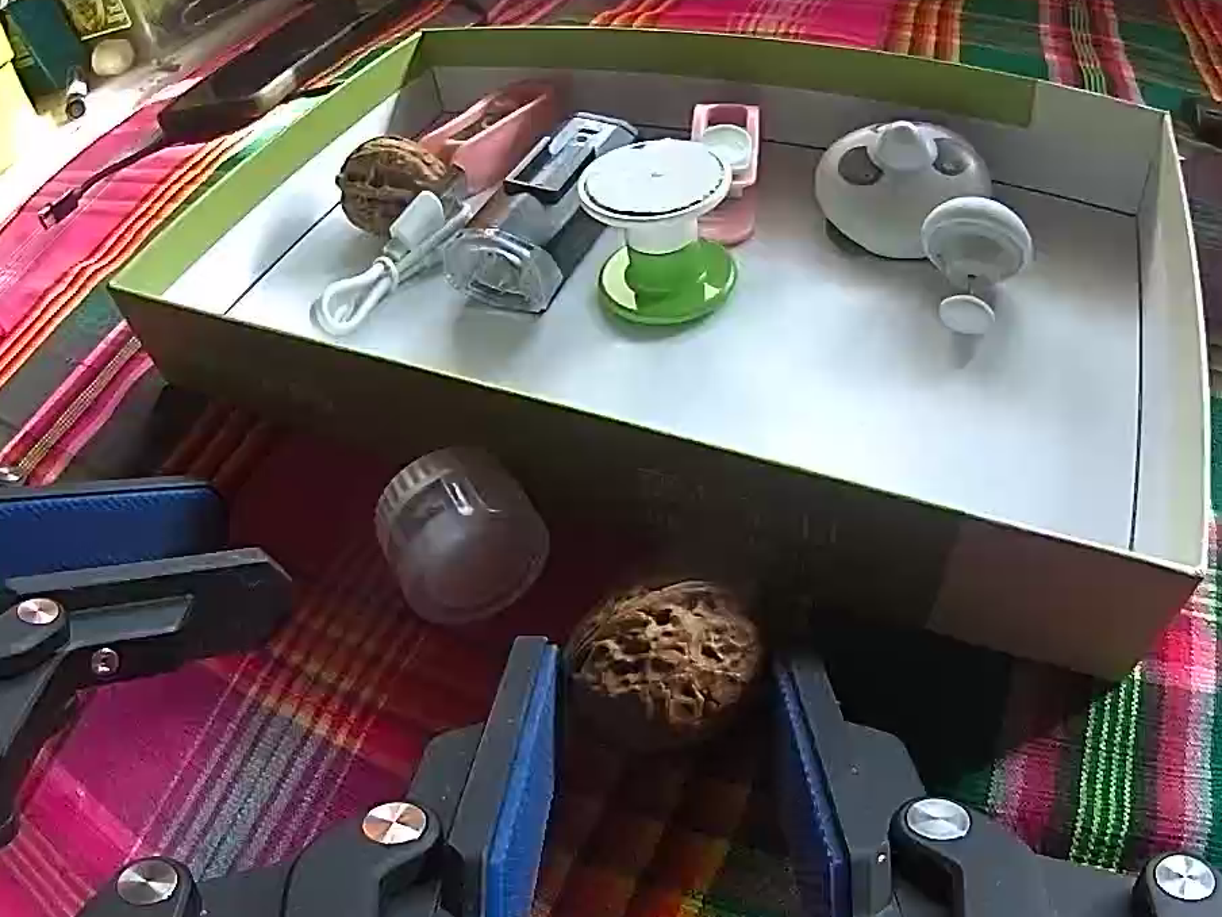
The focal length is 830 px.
The distance from the camera to the walnut is 109 mm.
The real width of the walnut is roughly 28 mm.
The cap at pixel x=462, y=532 and the box at pixel x=1068, y=617 are 96 mm apart.
In camera coordinates, the box has a depth of 115 mm.
The cap appears at a camera distance of 130 mm.
